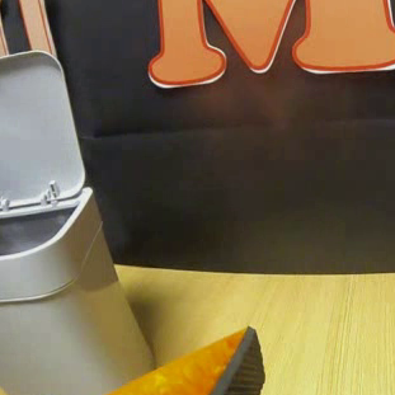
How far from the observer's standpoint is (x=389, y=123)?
1.430 ft

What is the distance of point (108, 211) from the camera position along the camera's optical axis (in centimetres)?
70.2

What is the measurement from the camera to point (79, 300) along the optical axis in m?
0.354

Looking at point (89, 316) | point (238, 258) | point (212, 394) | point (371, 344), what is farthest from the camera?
point (238, 258)

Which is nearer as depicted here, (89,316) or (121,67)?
(89,316)

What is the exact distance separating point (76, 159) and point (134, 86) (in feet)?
0.514

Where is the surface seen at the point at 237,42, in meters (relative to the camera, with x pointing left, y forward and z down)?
(-0.037, 0.451, -0.205)

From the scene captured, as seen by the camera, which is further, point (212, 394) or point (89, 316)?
point (89, 316)

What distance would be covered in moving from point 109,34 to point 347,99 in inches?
13.45

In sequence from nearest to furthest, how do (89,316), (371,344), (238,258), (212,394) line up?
1. (212,394)
2. (89,316)
3. (371,344)
4. (238,258)

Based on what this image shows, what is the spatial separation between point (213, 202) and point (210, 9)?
30.3 cm

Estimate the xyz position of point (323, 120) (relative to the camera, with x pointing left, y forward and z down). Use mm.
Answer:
(-150, 467, -107)

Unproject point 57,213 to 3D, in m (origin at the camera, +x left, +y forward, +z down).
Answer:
(0.172, 0.474, 0.025)

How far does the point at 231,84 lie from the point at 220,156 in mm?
115

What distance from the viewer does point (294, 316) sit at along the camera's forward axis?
558mm

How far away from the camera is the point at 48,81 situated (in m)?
0.417

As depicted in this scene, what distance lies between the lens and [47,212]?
1.555ft

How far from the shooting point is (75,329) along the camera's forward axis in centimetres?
35.3

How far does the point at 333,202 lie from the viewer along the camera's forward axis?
52.5 cm

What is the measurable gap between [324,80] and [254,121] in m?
0.108

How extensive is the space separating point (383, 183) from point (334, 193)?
6.7 centimetres

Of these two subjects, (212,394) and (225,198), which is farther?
(225,198)

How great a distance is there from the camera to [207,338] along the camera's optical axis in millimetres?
567
